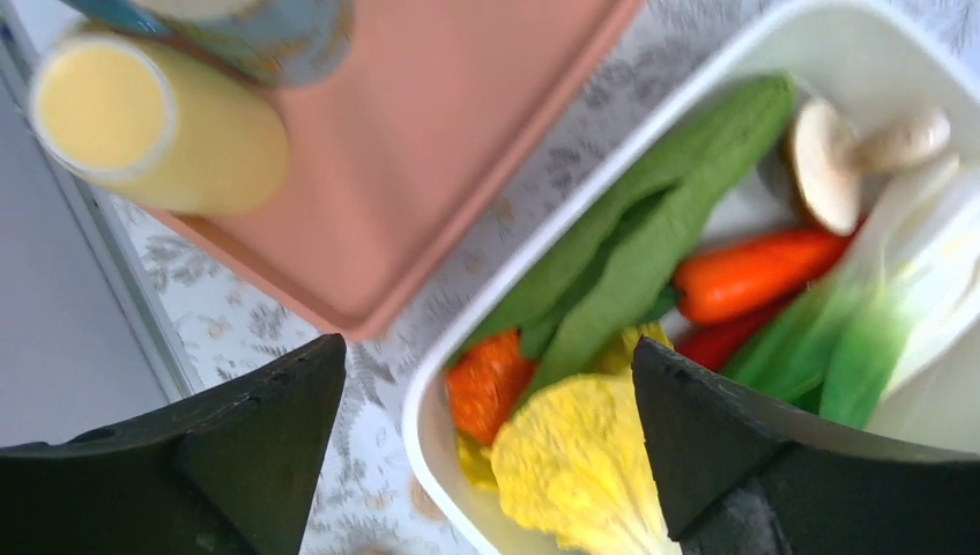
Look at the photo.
If someone blew on the blue-grey textured mug at 280,39 from the side facing away from the middle of the photo, which way would it drift in the image, right or left? right
Which of left or right would make the claim 'the blue-grey textured mug at 280,39 isn't on the gripper's ___' the truth, judging by the camera view? right
